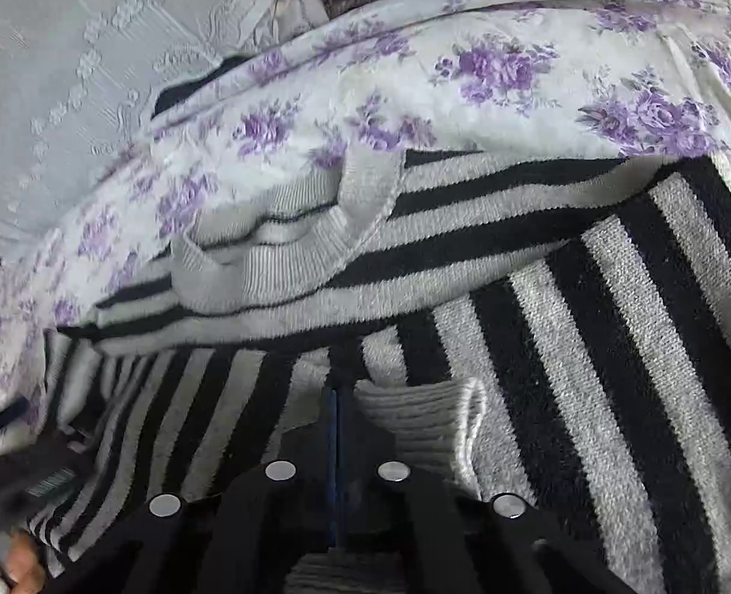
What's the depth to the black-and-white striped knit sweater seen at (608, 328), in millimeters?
88 mm
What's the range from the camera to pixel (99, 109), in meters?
0.408 m
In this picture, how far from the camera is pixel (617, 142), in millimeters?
127 mm
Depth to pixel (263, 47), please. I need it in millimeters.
357 mm
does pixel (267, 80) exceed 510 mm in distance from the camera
no
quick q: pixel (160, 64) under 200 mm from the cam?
no
